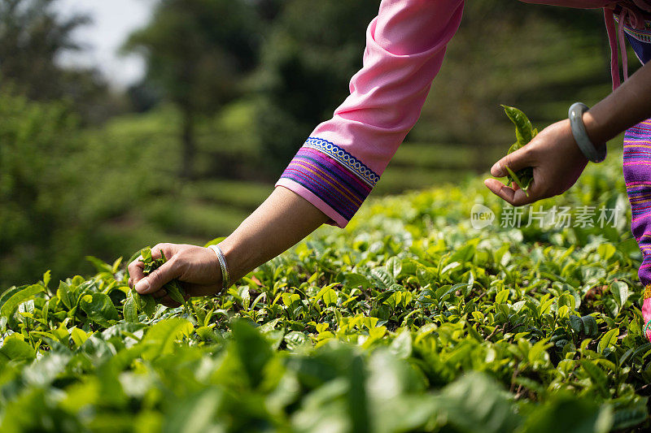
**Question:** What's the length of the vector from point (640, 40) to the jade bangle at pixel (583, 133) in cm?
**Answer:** 30.2

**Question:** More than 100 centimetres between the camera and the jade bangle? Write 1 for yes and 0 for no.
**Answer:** 0

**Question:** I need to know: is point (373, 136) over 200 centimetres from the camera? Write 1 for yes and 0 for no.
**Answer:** 0

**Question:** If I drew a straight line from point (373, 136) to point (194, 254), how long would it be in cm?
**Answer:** 28.7

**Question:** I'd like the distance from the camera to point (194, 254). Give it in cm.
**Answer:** 87.5

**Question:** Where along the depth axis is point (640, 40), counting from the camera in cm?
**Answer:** 99.9

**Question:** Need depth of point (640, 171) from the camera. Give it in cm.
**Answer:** 100.0

